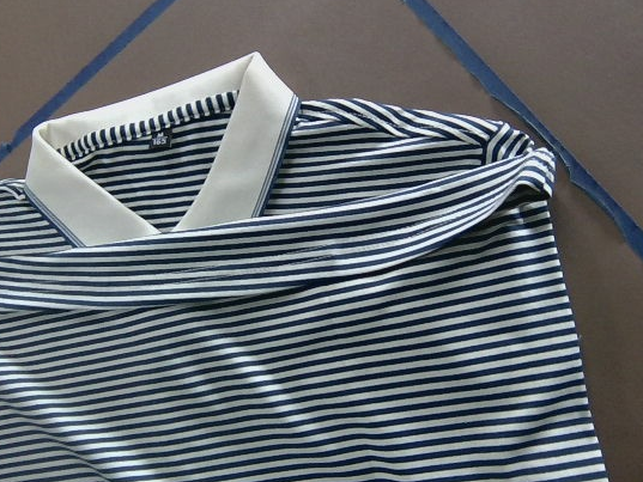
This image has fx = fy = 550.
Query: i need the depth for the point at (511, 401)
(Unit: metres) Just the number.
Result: 0.292
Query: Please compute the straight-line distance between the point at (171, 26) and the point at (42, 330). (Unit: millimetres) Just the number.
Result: 216
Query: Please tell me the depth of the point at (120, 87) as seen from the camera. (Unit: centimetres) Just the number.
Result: 36.9
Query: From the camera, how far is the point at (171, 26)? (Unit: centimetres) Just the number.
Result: 36.4
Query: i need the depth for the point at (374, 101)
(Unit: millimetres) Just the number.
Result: 329
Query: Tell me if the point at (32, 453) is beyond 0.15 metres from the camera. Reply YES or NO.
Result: YES
